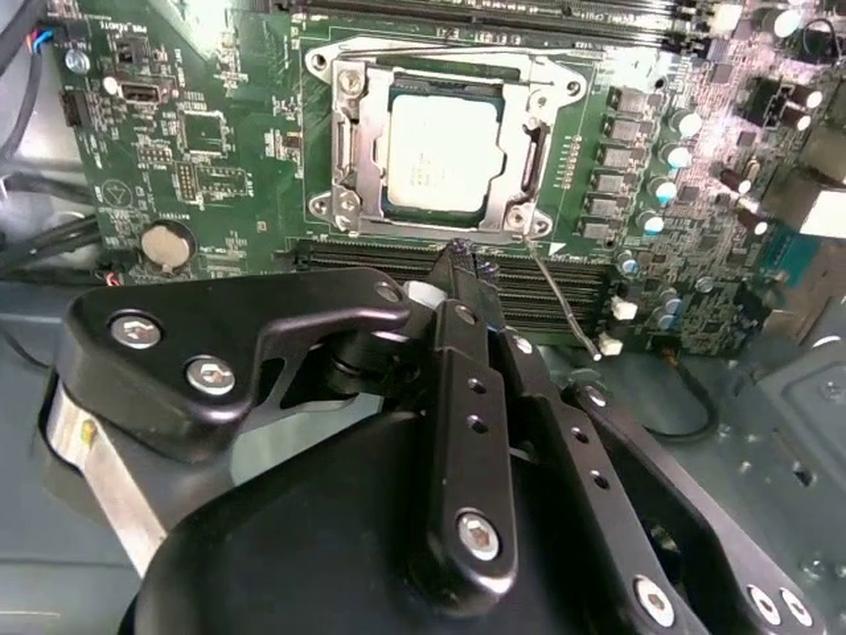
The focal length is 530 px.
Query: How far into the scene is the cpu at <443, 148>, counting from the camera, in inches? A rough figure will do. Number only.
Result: 8
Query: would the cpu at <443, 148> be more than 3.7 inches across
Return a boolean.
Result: False
